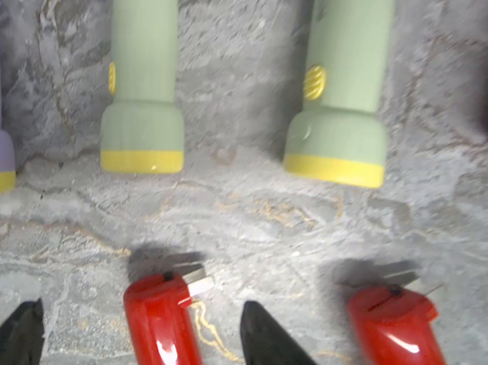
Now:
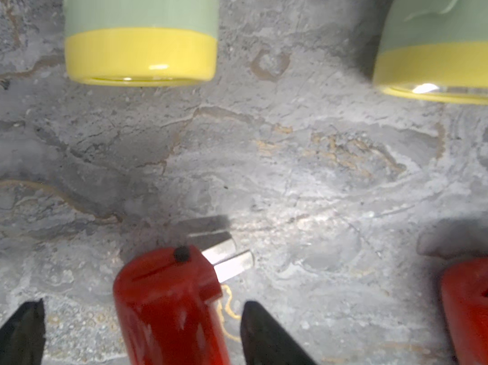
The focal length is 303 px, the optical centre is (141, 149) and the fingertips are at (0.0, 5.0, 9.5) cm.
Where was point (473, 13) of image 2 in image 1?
[318, 141]
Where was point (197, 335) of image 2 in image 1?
[179, 338]
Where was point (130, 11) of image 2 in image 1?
[136, 142]
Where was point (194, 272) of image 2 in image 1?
[176, 291]
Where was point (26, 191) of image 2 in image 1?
[69, 232]
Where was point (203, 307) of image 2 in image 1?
[184, 317]
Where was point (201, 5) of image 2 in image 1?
[174, 136]
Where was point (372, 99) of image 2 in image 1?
[290, 177]
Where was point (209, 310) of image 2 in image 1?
[188, 320]
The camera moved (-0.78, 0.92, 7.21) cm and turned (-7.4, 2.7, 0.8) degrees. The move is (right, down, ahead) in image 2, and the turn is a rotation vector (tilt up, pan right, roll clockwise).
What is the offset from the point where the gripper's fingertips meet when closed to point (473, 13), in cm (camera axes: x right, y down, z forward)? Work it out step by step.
In image 1: (318, 141)
Lens distortion: small
With the camera's turn undone = (318, 141) rotated by (7.4, -2.7, -0.8) degrees = (301, 100)
Shift in x = 301 − 473 = -172 px
Pixels from centre = 301 − 141 = 160 px
Depth = (focal length × move right − pixels from centre × move ahead) ÷ shift = (303 × (-0.78) − 160 × 7.21) ÷ (-172) = (-236.34 − 1153.6) ÷ (-172) = -1389.94 ÷ (-172) = 8.1 cm
Right of the camera ≈ 8.9 cm
Down from the camera ≈ -3.4 cm
From the fingertips = (right, down, depth) − fingertips = (8.9, -3.4, 8.1) − (0.0, 5.0, 9.5) = (8.9, -8.4, -1.4) cm
Between the fingers? no
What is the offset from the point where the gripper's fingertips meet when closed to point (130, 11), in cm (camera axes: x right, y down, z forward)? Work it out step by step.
In image 1: (136, 142)
Lens distortion: small, but non-square pixels can throw off triangulation
Depth by eye ≈ 7.7 cm
Right of the camera ≈ -0.3 cm
Down from the camera ≈ -3.3 cm
From the fingertips = (right, down, depth) − fingertips = (-0.3, -3.3, 7.7) − (0.0, 5.0, 9.5) = (-0.3, -8.3, -1.8) cm
Between the fingers? no
